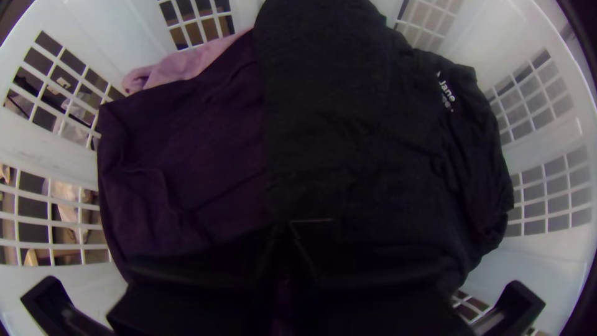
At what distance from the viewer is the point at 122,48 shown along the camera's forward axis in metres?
0.17

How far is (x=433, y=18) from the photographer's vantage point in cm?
16.9

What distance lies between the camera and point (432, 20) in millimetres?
173

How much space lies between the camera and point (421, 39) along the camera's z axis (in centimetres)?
21.0

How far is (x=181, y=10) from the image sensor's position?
0.17m

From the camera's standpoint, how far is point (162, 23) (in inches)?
6.72

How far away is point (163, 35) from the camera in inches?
7.38
